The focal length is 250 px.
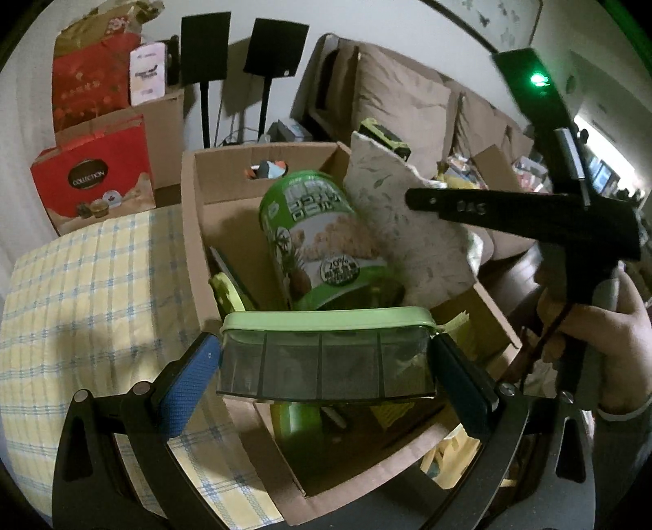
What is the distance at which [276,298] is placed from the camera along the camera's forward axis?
0.262m

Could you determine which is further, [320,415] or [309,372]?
[320,415]

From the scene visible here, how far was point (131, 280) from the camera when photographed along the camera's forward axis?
0.229m

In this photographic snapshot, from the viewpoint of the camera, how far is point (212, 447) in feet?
0.494

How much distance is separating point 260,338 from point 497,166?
47.88 inches

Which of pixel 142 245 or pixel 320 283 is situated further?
pixel 142 245

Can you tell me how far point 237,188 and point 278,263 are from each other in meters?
0.181

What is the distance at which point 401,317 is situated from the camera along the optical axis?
11.0 centimetres

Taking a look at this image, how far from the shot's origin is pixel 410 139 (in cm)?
86.5

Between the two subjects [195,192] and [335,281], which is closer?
[335,281]

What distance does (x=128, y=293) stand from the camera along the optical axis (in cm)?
21.8

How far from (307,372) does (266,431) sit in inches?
1.72

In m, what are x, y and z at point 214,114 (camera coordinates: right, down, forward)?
(-0.451, -0.612, 0.837)

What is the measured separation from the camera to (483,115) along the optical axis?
104.8 centimetres

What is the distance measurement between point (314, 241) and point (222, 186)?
0.206 metres

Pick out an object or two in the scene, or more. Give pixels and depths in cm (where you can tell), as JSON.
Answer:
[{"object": "yellow-and-blue checked cloth", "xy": [94, 285]}, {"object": "pale green lid", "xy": [323, 320], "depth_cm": 11.2}, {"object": "open brown cardboard carton", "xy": [191, 228], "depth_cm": 17.9}]

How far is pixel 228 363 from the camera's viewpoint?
0.353 feet

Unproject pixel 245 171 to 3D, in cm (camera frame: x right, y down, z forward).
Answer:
(-10.9, -12.6, 32.2)
